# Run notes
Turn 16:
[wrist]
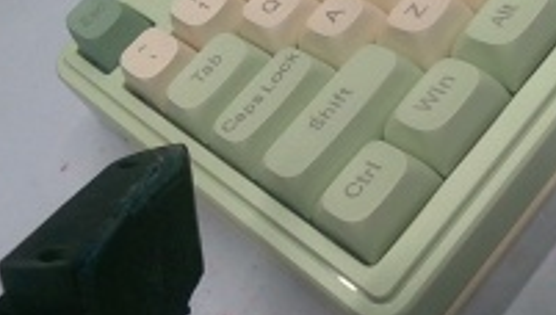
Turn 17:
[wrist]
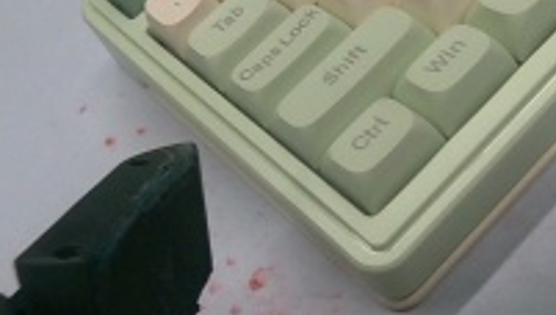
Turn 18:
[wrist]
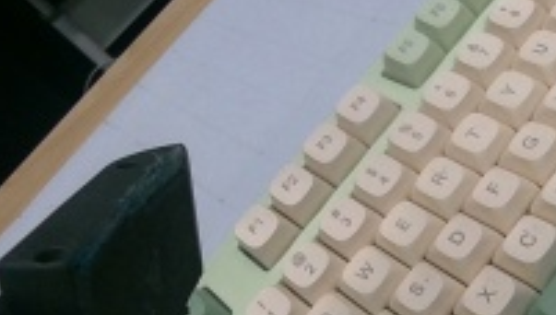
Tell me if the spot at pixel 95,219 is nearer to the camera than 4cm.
no

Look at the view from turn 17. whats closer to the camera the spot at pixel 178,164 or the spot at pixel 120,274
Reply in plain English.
Weighing the spot at pixel 178,164 against the spot at pixel 120,274 for camera distance, the nearer is the spot at pixel 120,274.

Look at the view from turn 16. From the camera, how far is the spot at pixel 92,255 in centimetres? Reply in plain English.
The camera depth at the spot at pixel 92,255 is 7.9cm.

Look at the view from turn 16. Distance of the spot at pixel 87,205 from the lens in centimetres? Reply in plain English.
The spot at pixel 87,205 lies at roughly 9.2cm from the camera.

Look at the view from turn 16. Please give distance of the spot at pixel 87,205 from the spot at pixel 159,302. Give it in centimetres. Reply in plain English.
Going straight from the spot at pixel 87,205 to the spot at pixel 159,302 covers 1.8cm.

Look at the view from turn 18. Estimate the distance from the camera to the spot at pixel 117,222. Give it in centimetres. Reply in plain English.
Relative to the camera, the spot at pixel 117,222 sits at a depth of 8.5cm.

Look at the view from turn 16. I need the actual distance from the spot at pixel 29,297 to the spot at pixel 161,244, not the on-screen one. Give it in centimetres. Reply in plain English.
Straight-line distance, the spot at pixel 29,297 to the spot at pixel 161,244: 2.4cm.

